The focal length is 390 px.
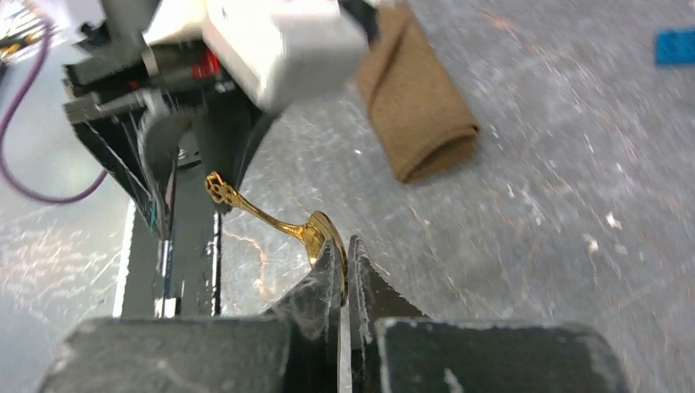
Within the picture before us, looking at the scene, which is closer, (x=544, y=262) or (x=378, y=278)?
(x=378, y=278)

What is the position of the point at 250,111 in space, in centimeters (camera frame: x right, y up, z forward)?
(-5.0, 4.4, 20.1)

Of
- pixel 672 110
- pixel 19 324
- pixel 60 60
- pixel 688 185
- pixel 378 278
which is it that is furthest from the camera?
pixel 60 60

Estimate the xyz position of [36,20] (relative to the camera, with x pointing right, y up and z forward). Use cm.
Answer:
(-60.4, 34.2, 75.5)

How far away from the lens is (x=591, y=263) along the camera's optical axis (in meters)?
0.284

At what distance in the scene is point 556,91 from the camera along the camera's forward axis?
350 mm

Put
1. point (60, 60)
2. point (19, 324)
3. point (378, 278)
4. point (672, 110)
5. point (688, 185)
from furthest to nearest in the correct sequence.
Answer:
point (60, 60) → point (19, 324) → point (672, 110) → point (688, 185) → point (378, 278)

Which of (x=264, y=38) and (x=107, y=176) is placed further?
(x=107, y=176)

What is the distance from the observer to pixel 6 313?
46.5cm

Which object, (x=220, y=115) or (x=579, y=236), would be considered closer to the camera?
(x=220, y=115)

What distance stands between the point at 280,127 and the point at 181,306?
21.9cm

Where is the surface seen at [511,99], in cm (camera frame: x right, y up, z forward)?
(15.4, 9.2, 36.2)

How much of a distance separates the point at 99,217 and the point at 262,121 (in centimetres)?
38.4

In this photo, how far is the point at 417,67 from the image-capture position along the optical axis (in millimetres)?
380

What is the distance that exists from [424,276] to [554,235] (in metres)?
0.108

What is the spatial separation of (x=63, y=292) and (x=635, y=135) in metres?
0.606

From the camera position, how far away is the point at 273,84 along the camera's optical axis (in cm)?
11.9

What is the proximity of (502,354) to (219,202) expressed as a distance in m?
0.239

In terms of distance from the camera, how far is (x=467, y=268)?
0.312 meters

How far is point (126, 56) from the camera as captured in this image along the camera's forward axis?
0.494 feet

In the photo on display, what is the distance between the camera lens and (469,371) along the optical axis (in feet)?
0.102

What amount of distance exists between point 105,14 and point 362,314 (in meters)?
0.176

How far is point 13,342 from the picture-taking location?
44.2 centimetres
